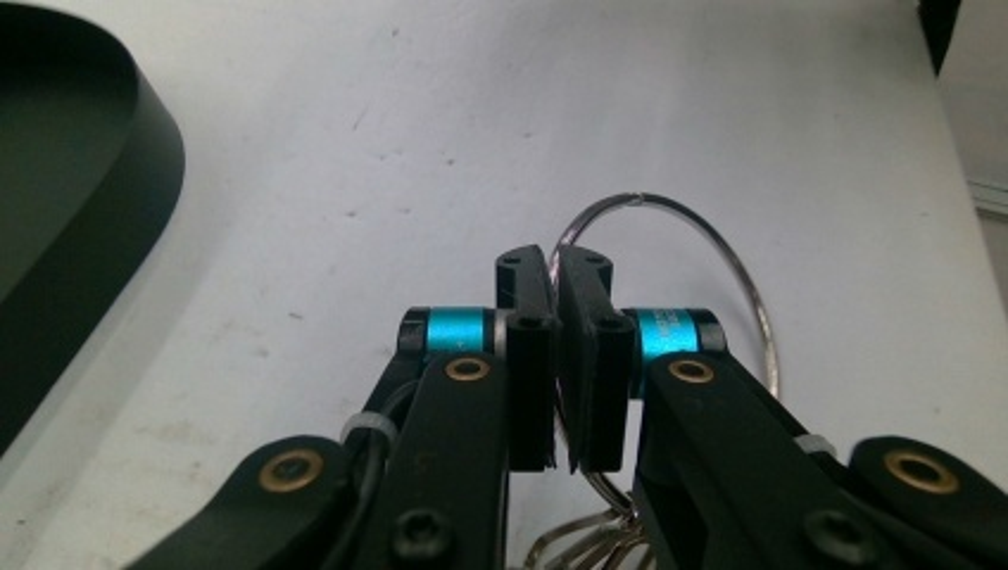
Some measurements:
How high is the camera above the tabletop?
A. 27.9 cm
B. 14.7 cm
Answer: B
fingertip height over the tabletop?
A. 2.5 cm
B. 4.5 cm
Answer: B
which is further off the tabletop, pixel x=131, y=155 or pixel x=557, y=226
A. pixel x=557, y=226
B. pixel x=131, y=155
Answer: B
